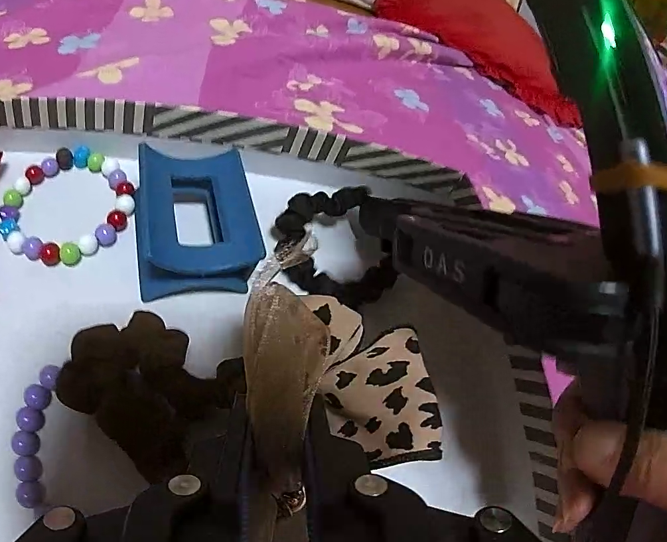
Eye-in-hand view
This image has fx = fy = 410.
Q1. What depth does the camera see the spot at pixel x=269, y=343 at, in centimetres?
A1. ~10.1cm.

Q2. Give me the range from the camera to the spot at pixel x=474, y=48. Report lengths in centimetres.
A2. ~52.8cm.

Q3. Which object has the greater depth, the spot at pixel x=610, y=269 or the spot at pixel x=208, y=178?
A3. The spot at pixel x=208, y=178.

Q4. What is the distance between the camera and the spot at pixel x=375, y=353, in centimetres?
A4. ~12.2cm.

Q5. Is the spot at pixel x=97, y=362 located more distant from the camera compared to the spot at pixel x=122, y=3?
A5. No.

